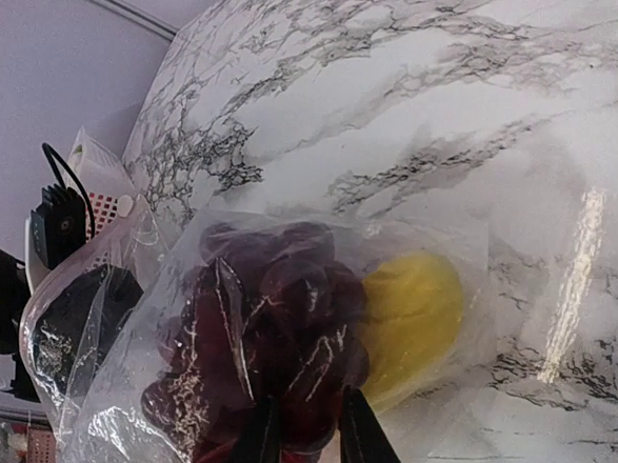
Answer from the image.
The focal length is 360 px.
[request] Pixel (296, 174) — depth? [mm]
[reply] From where the picture was taken, pixel (296, 174) is about 246 millimetres away.
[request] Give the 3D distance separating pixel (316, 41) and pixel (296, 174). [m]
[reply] Pixel (296, 174) lies at a distance from pixel (316, 41) of about 0.124 metres.
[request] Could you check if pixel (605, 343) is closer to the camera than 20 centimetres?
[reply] yes
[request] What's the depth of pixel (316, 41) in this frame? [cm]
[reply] Measured from the camera, pixel (316, 41) is 27.6 centimetres away.
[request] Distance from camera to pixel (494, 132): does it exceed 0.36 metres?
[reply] no
